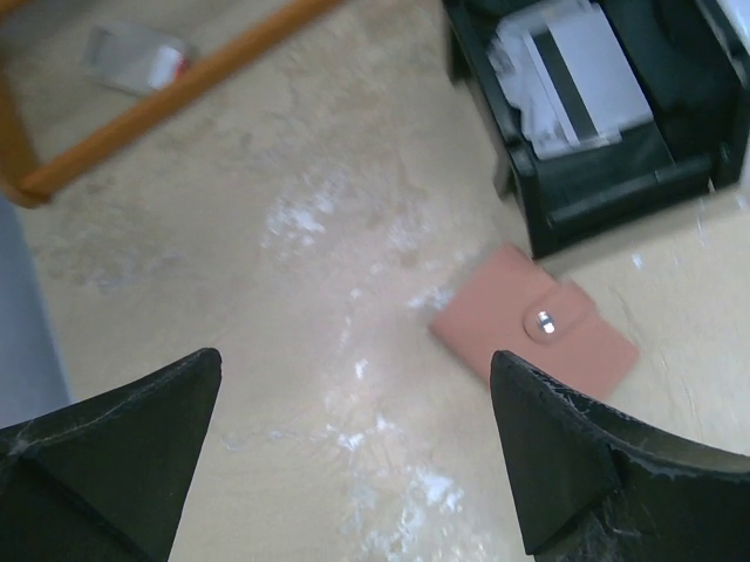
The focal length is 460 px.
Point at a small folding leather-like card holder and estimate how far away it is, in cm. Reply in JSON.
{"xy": [511, 307], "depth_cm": 28.0}
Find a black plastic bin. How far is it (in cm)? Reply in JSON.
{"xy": [686, 53], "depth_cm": 24.5}
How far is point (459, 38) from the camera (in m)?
0.245
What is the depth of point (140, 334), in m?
0.345
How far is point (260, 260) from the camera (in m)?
0.334
